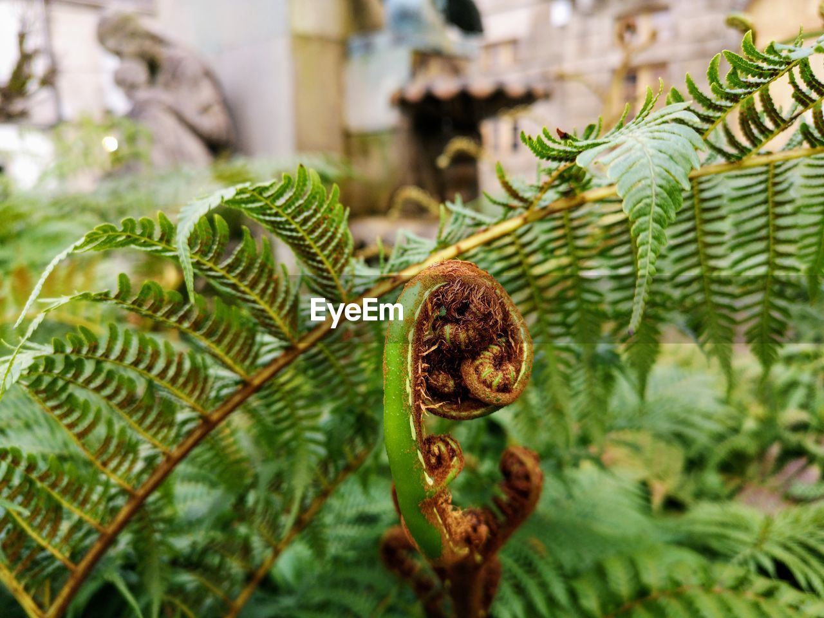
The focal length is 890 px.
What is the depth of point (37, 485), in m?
0.506
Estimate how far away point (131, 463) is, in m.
0.539
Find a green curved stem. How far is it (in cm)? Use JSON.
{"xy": [446, 382], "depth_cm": 38.5}
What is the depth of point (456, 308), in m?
0.386
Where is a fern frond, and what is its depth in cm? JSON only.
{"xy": [640, 176], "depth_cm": 38.3}
